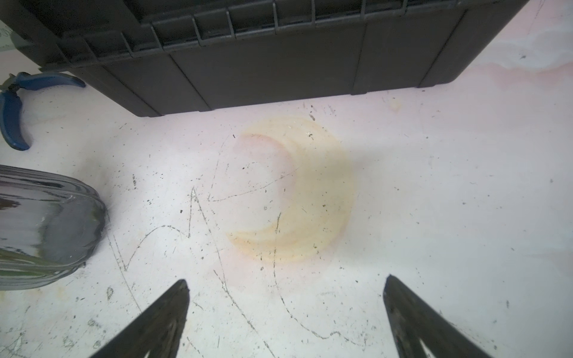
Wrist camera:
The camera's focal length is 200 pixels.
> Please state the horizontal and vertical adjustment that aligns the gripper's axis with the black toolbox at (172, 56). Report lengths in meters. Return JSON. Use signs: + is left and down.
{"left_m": 0.098, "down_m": -0.096}
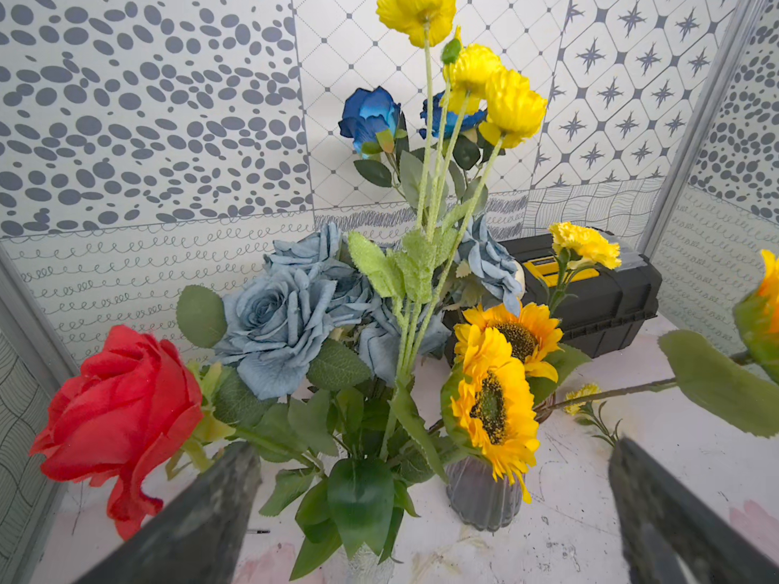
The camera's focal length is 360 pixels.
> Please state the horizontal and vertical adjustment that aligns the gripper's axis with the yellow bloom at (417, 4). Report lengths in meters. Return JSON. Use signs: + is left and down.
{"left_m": 0.011, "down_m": -0.123}
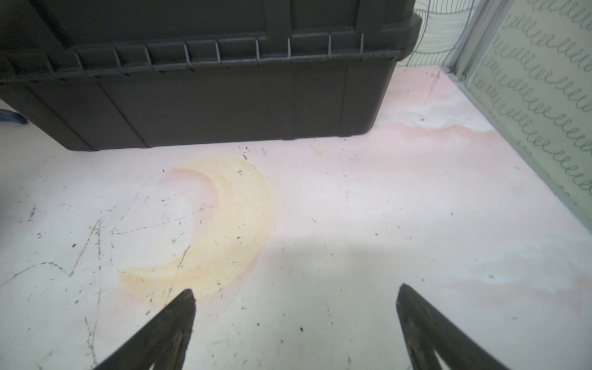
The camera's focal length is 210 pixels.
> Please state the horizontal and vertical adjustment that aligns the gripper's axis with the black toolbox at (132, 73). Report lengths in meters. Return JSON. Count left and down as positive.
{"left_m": 0.143, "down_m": -0.085}
